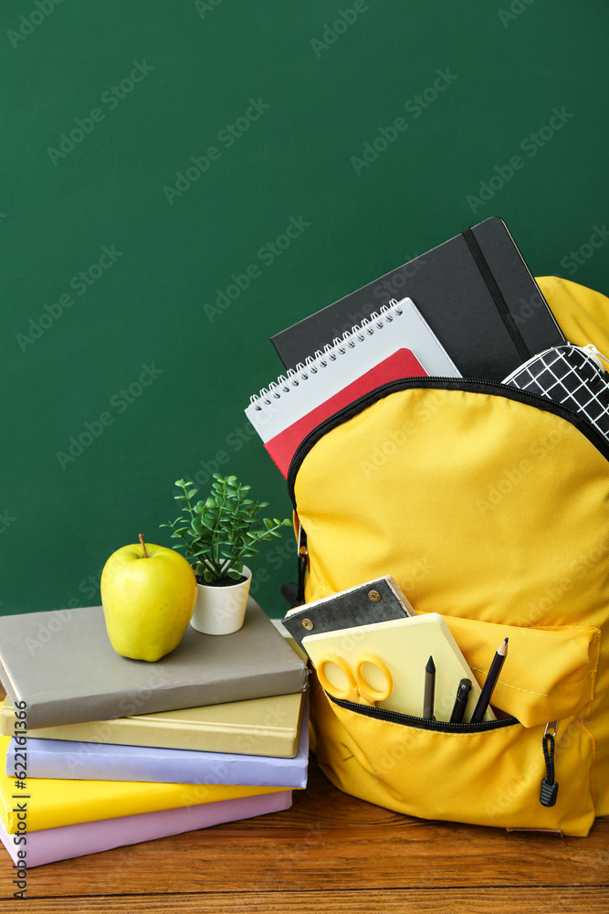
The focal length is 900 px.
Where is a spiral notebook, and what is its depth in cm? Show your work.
Pixel: (346, 375)
Edge pixels: (257, 430), (428, 327)
Apparent size = √((428 − 257)² + (430 − 327)²) = 200 px
Real size ≈ 16.2 cm
Depth = focal length × real size / apparent size = 900 × 16.2 / 200 = 72.9 cm
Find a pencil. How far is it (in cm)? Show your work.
Pixel: (489, 683)
Edge pixels: (474, 723), (506, 638)
Apparent size = √((506 − 474)² + (723 − 638)²) = 91 px
Real size ≈ 6.2 cm
Depth = focal length × real size / apparent size = 900 × 6.2 / 91 = 61.3 cm
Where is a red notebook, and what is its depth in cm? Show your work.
Pixel: (341, 400)
Edge pixels: (270, 453), (413, 355)
Apparent size = √((413 − 270)² + (453 − 355)²) = 173 px
Real size ≈ 14.0 cm
Depth = focal length × real size / apparent size = 900 × 14.0 / 173 = 72.8 cm
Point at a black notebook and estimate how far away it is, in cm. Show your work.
Pixel: (452, 304)
Edge pixels: (271, 337), (542, 296)
Apparent size = √((542 − 271)² + (337 − 296)²) = 274 px
Real size ≈ 22.5 cm
Depth = focal length × real size / apparent size = 900 × 22.5 / 274 = 73.9 cm
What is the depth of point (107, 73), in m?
0.827
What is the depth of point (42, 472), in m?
0.879
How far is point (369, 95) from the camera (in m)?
0.844
